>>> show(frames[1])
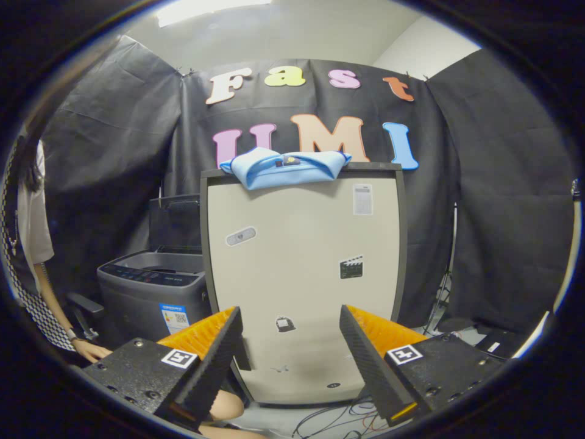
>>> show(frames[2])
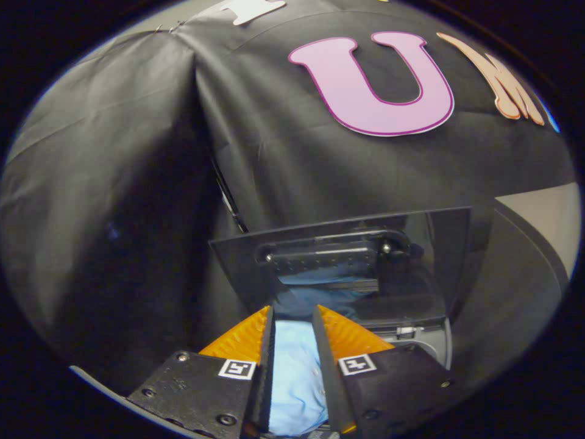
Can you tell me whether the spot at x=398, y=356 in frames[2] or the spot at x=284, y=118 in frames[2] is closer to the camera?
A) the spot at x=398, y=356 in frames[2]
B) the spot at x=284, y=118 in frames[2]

A) the spot at x=398, y=356 in frames[2]

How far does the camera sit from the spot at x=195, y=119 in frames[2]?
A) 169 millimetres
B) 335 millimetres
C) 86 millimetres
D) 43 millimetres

B) 335 millimetres

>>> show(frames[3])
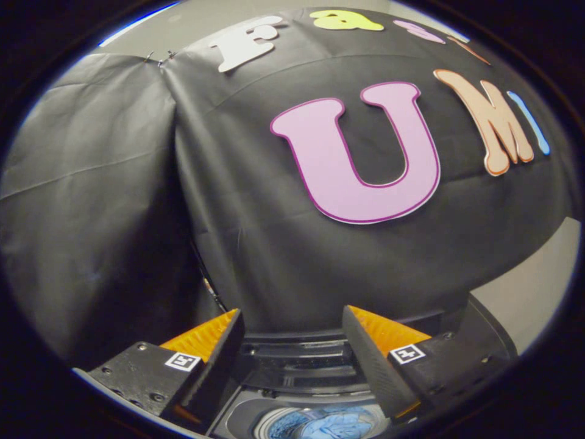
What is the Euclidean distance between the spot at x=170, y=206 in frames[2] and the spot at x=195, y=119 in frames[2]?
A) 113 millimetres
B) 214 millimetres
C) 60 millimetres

B) 214 millimetres

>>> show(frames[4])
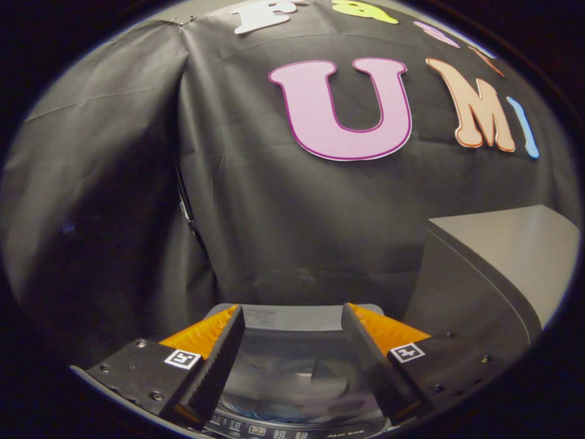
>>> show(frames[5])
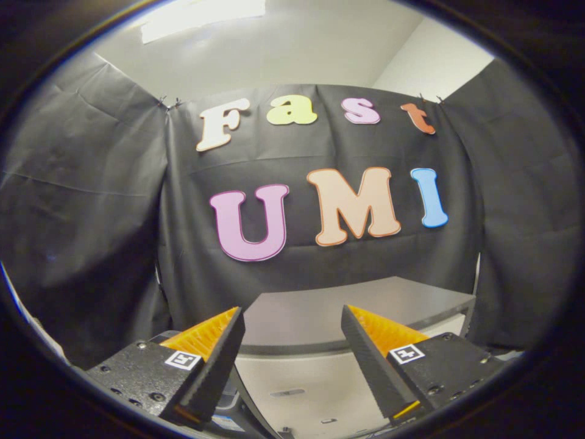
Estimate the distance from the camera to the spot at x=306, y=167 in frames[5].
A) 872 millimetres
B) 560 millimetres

B) 560 millimetres

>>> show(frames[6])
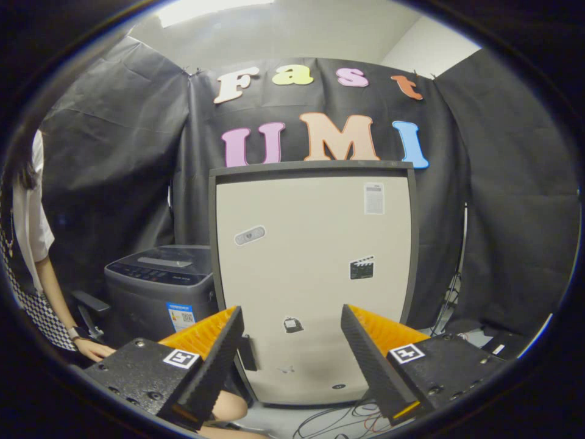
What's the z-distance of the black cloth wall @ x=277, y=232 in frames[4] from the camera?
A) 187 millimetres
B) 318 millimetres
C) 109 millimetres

B) 318 millimetres

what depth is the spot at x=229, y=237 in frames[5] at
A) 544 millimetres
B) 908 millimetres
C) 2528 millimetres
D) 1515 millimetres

A) 544 millimetres

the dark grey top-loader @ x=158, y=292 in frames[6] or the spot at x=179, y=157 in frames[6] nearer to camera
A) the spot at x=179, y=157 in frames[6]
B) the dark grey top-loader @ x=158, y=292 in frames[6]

B) the dark grey top-loader @ x=158, y=292 in frames[6]

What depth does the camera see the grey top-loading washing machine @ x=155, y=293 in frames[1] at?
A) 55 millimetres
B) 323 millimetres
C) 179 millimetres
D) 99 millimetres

B) 323 millimetres

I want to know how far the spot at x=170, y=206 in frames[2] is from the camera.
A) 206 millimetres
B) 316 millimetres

B) 316 millimetres

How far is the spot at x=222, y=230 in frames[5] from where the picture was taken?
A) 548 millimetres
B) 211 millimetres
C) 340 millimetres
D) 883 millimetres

A) 548 millimetres

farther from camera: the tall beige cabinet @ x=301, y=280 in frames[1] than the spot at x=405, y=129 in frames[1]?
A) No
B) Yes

A) No

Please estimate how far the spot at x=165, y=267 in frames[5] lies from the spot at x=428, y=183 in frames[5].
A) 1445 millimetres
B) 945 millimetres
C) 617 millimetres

B) 945 millimetres

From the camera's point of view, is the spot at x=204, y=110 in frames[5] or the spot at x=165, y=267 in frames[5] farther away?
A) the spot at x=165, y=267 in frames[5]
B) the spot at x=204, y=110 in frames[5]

B) the spot at x=204, y=110 in frames[5]

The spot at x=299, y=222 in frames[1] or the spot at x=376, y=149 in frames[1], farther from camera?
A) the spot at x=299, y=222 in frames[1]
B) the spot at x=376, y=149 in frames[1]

B) the spot at x=376, y=149 in frames[1]

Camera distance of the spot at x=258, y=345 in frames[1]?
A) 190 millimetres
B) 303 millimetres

B) 303 millimetres

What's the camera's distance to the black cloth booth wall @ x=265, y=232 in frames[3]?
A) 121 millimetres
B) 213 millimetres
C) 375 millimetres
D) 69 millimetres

C) 375 millimetres

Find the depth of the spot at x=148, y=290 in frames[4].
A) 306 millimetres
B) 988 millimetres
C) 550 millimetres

A) 306 millimetres

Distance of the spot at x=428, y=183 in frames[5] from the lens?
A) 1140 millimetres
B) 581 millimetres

B) 581 millimetres

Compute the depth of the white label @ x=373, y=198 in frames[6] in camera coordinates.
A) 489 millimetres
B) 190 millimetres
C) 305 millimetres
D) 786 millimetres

C) 305 millimetres

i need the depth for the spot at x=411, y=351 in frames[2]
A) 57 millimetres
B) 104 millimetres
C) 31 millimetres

A) 57 millimetres

